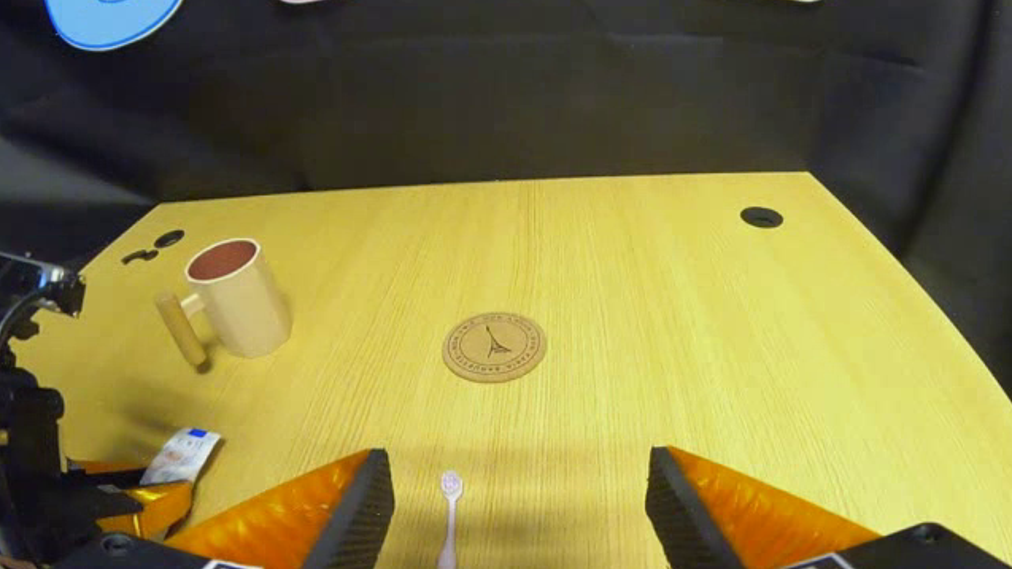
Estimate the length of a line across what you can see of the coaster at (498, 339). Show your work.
Physical span ≈ 8.8 cm
Edges: (444, 348), (544, 348)
Apparent span = 544 - 444 = 100 px
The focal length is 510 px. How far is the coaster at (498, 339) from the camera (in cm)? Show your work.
Depth = focal length · physical span / apparent span = 510 · 8.8 / 100 = 44.9 cm
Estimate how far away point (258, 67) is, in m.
0.592
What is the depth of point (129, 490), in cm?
23.8
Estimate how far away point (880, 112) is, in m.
0.577
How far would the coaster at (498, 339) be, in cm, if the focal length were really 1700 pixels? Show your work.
Depth = focal length · physical span / apparent span = 1700 · 8.8 / 100 = 149.6 cm
